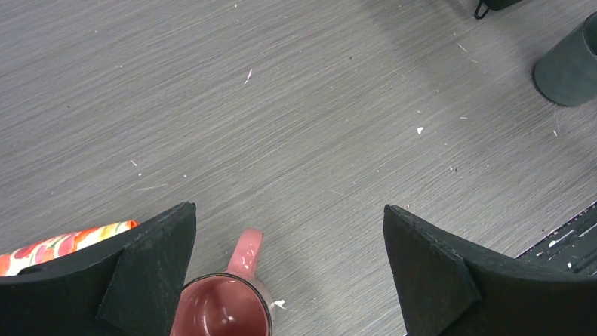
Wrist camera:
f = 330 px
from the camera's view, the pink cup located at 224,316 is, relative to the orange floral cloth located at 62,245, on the right.
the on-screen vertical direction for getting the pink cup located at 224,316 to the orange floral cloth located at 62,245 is up
